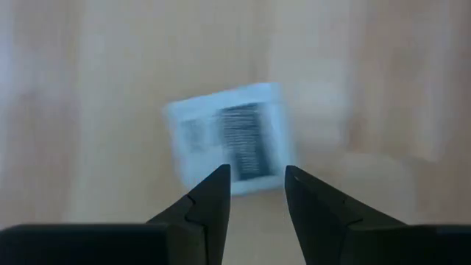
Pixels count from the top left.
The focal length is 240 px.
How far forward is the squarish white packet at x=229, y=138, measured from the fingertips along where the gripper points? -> 1.5 cm
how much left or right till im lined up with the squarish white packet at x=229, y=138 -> left by 1.4 cm
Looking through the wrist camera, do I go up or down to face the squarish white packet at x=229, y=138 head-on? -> up
